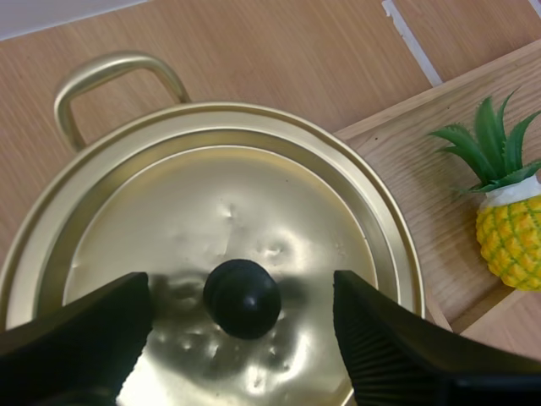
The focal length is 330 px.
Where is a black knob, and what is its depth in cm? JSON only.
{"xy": [243, 298], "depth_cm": 10.8}
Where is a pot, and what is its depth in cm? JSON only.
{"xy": [308, 216], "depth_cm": 15.2}
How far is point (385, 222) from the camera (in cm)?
15.9
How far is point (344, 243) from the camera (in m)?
0.154
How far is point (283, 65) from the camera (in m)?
0.248
